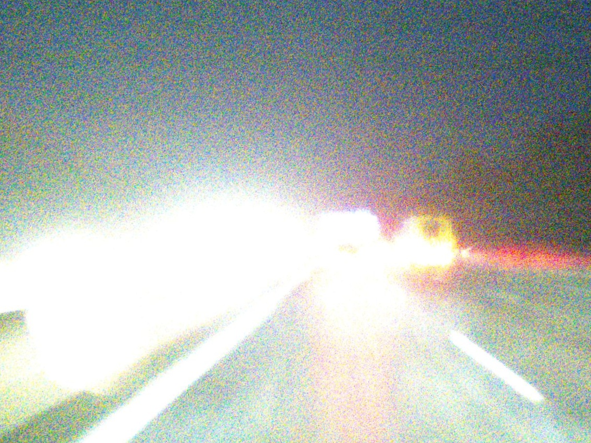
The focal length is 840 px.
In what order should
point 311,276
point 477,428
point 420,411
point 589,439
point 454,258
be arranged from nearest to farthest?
point 589,439 < point 477,428 < point 420,411 < point 311,276 < point 454,258

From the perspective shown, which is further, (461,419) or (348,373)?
(348,373)

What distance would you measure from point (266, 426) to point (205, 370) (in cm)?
346

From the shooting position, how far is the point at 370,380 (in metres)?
9.74

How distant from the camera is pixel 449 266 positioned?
69.0m

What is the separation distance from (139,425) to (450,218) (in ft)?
208

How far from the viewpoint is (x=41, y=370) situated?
8274 mm

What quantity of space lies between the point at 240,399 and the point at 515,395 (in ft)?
9.45

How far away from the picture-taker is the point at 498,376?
33.0ft

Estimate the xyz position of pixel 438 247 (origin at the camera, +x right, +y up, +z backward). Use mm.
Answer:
(11828, -2017, -69035)

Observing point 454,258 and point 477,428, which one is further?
point 454,258

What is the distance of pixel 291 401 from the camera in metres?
8.45

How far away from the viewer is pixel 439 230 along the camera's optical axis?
6910 cm

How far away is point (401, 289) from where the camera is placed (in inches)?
1133

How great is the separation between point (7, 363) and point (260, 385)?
2991mm

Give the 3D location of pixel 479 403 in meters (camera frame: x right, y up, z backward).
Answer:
(1.84, -1.74, -8.26)

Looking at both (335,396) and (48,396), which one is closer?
(48,396)

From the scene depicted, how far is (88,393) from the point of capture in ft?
29.2

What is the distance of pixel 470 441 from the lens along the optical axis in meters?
6.65

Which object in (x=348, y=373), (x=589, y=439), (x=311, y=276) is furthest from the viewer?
(x=311, y=276)

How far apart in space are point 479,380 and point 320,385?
6.47ft

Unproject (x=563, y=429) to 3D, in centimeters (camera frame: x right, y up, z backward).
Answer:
(228, -169, -698)

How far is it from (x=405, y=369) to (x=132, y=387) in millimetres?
3487
